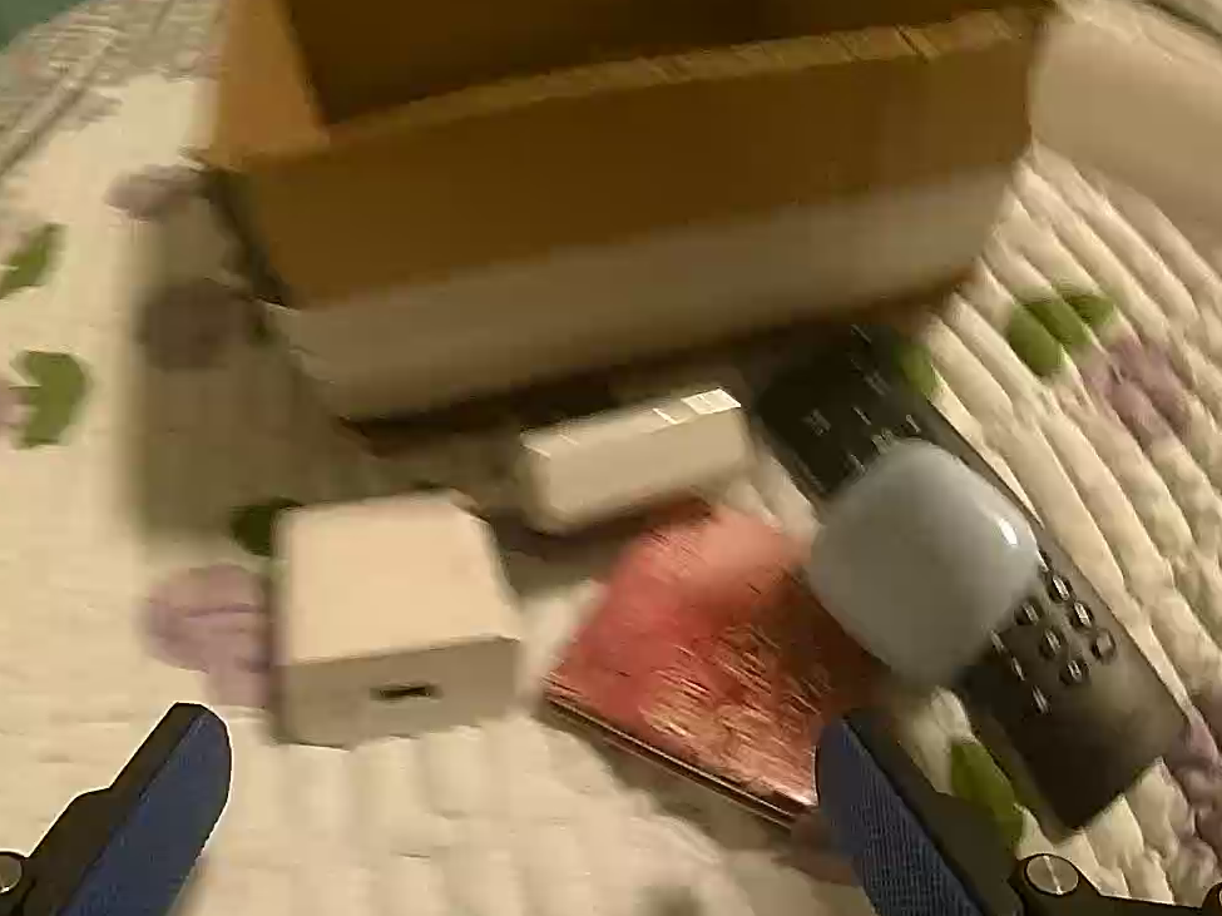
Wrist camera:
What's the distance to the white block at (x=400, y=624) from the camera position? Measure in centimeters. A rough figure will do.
Approx. 15cm
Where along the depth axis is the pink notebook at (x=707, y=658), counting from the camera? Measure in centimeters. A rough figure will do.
Approx. 17cm
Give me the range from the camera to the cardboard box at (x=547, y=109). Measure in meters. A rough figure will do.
Approx. 0.13m
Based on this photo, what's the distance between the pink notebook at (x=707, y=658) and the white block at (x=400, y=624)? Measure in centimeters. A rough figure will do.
Approx. 7cm
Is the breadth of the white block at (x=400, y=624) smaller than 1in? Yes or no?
No
